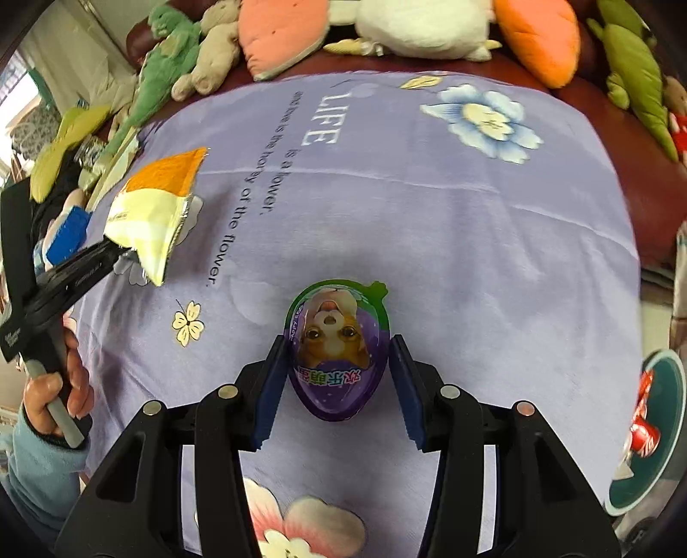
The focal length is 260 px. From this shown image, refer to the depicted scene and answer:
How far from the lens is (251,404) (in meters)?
0.069

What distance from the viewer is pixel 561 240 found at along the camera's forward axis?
0.514 feet

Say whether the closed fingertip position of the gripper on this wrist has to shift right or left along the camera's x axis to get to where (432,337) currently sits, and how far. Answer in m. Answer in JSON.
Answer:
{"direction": "right", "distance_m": 0.059}

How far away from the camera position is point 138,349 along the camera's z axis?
0.679 ft

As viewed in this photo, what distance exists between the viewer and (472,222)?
0.180 m

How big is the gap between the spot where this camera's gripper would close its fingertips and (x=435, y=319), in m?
0.071

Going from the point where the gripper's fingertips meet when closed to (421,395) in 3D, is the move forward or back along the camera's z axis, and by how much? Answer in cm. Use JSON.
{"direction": "back", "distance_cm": 5.7}

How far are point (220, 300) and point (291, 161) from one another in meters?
0.151

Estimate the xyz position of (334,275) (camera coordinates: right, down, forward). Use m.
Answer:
(-0.003, -0.001, 0.191)

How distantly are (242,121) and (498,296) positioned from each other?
0.362 m

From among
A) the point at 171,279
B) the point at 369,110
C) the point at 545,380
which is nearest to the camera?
the point at 545,380

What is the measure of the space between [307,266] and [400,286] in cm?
7.1

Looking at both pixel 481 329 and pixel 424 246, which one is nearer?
pixel 481 329

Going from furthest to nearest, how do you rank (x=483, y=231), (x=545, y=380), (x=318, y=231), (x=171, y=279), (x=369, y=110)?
(x=369, y=110), (x=171, y=279), (x=318, y=231), (x=483, y=231), (x=545, y=380)

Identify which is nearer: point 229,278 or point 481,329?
point 481,329

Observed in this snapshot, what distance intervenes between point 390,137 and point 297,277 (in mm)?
162

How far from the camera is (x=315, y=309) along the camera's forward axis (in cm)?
11.0

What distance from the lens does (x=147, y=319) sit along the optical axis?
0.217m

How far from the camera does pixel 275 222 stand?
21.9 cm

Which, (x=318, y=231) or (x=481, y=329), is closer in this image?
(x=481, y=329)

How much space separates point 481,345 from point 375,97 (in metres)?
0.284

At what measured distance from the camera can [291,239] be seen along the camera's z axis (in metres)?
0.210

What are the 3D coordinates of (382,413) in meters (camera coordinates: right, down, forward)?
(0.027, 0.086, 0.149)

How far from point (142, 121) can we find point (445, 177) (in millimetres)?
897

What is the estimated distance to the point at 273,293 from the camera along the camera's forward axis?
196 mm

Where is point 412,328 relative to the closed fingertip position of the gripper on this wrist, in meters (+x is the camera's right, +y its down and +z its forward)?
(0.047, -0.003, 0.036)

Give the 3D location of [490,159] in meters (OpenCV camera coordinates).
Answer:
(0.140, -0.109, 0.197)
